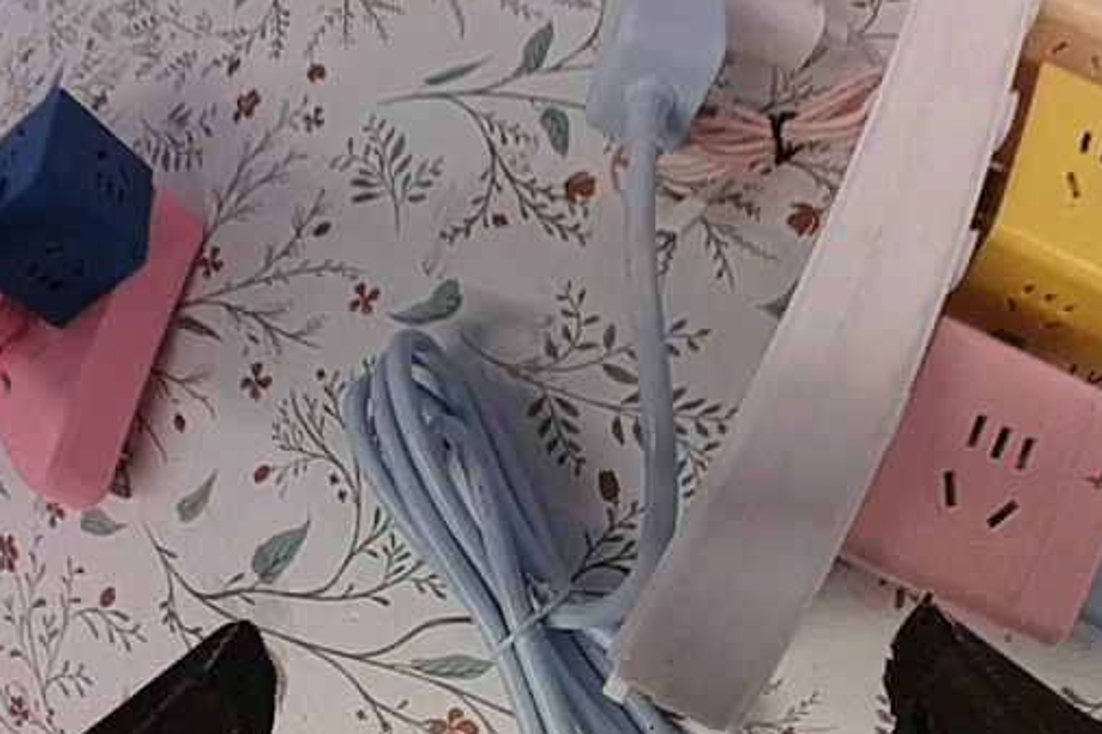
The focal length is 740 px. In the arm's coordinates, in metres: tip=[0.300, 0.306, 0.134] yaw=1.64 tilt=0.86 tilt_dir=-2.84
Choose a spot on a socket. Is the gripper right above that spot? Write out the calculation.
Socket: pixel (1083, 271)
Where the gripper would land: (637, 644)
Gap right in the picture ~ 0.110 m
Gap up in the picture ~ 0.072 m
Picture right, in the arm's axes = (cos(yaw), sin(yaw)) = (cos(1.64), sin(1.64)) = (-0.069, 0.998)
Picture up, in the arm's axes = (-sin(yaw), cos(yaw)) = (-0.998, -0.069)
Move = gap right * picture right + gap up * picture up = 0.110 * (-0.069, 0.998) + 0.072 * (-0.998, -0.069) = (-0.079, 0.105) m
Goal = tip + move = (0.300, 0.306) + (-0.079, 0.105) = (0.221, 0.411) m
Distance to move = sqrt((-0.079)**2 + 0.105**2) = 0.131 m
Lined up (within 0.02 m)? 0.131 >= 0.02, so no
